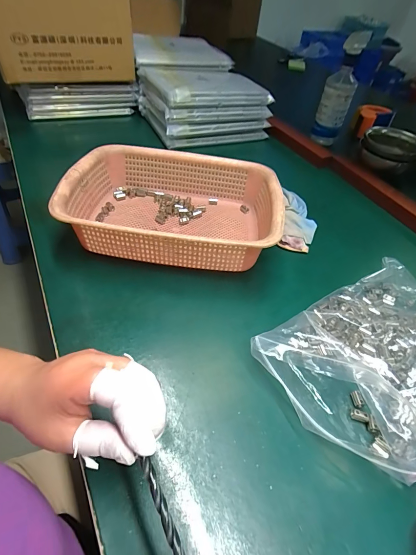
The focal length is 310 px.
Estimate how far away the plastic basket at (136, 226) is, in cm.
44.9
